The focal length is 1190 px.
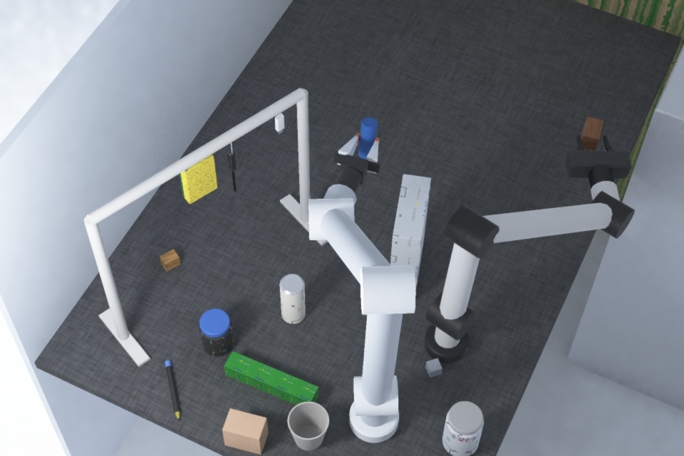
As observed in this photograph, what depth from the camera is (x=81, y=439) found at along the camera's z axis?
300.7cm

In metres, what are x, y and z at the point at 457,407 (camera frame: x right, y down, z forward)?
(0.234, 0.363, 2.404)

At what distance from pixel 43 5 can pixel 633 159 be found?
212.4cm

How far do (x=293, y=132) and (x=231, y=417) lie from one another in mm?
817

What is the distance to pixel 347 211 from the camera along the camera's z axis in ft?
7.38

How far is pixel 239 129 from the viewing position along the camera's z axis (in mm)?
2358

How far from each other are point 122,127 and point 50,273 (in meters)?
0.35

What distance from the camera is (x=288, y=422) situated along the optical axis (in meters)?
2.42

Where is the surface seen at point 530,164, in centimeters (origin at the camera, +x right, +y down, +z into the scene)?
(46.0, -15.4, 290.6)

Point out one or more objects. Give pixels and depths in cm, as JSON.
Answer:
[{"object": "block", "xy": [169, 260], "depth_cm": 270.5}, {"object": "marker", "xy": [172, 388], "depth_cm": 254.3}]

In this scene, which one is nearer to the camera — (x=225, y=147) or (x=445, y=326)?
(x=445, y=326)

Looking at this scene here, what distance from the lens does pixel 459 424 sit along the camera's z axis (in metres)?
2.38

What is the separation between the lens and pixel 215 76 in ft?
9.58

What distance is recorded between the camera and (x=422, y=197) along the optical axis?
8.346 ft

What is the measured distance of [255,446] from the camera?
96.22 inches

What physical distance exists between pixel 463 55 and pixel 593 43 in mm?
349

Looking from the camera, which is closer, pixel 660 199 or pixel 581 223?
pixel 581 223

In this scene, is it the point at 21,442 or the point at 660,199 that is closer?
the point at 660,199
